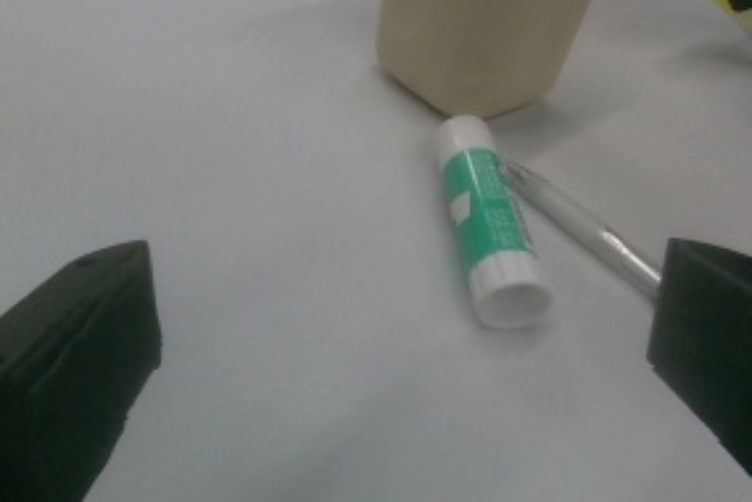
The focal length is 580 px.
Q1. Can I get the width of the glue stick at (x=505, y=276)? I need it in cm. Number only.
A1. 2.2

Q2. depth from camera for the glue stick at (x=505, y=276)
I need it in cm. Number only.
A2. 18.3

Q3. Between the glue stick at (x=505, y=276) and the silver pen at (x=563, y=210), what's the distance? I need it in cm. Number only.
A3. 7.0

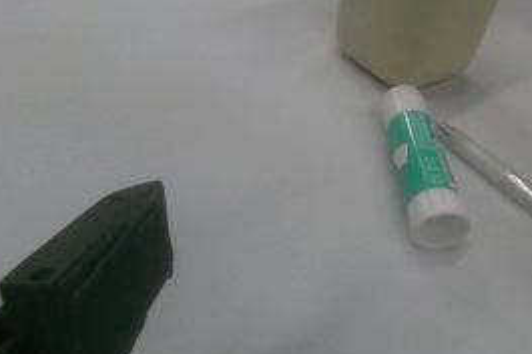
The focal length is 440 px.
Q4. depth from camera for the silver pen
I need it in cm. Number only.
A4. 23.2

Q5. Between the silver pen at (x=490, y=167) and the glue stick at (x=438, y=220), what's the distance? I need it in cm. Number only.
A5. 6.8

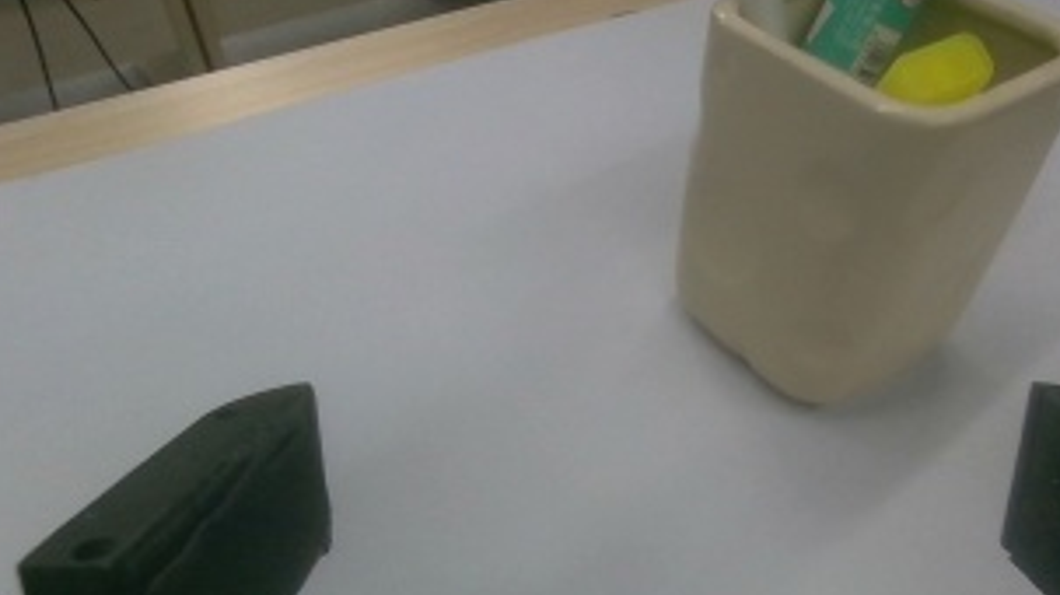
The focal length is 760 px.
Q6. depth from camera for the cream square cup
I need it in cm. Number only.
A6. 18.4

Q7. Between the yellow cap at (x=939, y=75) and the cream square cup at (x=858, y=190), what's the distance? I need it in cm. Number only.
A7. 3.0

